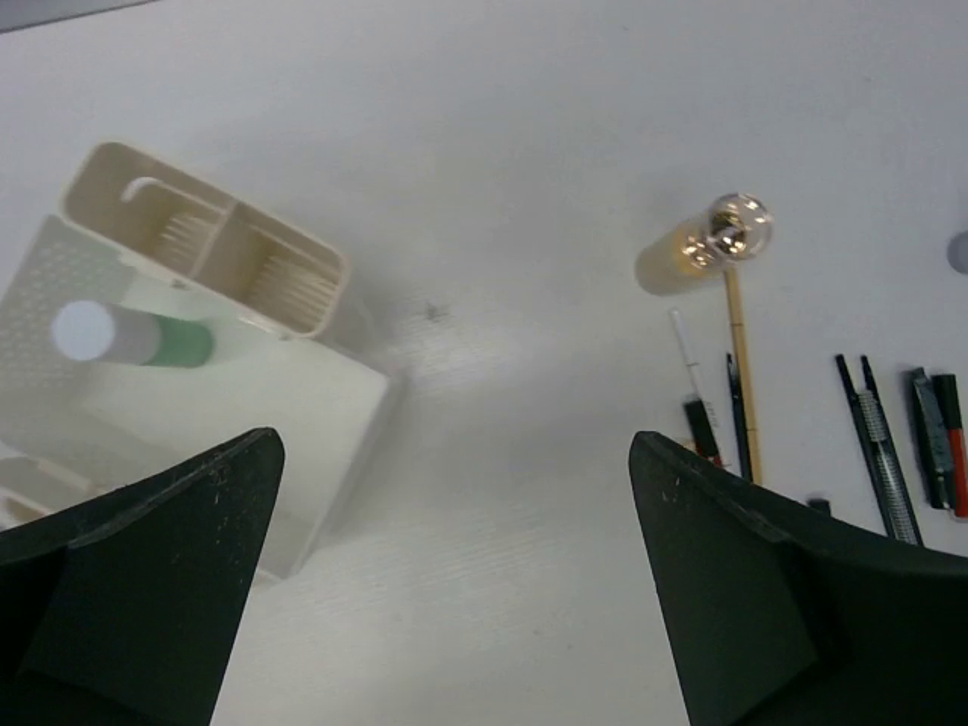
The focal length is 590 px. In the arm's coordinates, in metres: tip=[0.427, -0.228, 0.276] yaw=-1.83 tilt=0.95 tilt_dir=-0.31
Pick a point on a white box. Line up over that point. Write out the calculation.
White box: at (316, 456)
Spot straight below the gripper: (442, 420)
Error right in the image ≈ -0.084 m
Error up in the image ≈ -0.024 m
Image right, in the arm's axes = (cos(yaw), sin(yaw)) = (cos(-1.83), sin(-1.83)) = (-0.256, -0.967)
Image up, in the arm's axes = (-sin(yaw), cos(yaw)) = (0.967, -0.256)
Move = error right · image right + error up · image up = -0.084 · (-0.256, -0.967) + (-0.024) · (0.967, -0.256) = (-0.002, 0.087) m
New position = tip + move = (0.427, -0.228) + (-0.002, 0.087) = (0.425, -0.141) m
Length of the move = √((-0.002)² + 0.087²) = 0.087 m
Lined up to begin with (within 0.02 m)? 0.087 ≥ 0.02, so no
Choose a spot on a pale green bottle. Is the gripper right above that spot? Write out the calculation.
Pale green bottle: at (144, 338)
Spot straight below the gripper: (442, 420)
Error right in the image ≈ -0.158 m
Error up in the image ≈ 0.044 m
Image right, in the arm's axes = (cos(yaw), sin(yaw)) = (cos(-1.83), sin(-1.83)) = (-0.256, -0.967)
Image up, in the arm's axes = (-sin(yaw), cos(yaw)) = (0.967, -0.256)
Move = error right · image right + error up · image up = -0.158 · (-0.256, -0.967) + 0.044 · (0.967, -0.256) = (0.083, 0.142) m
New position = tip + move = (0.427, -0.228) + (0.083, 0.142) = (0.510, -0.086) m
Length of the move = √(0.083² + 0.142²) = 0.164 m
Lined up (within 0.02 m)? 0.164 ≥ 0.02, so no
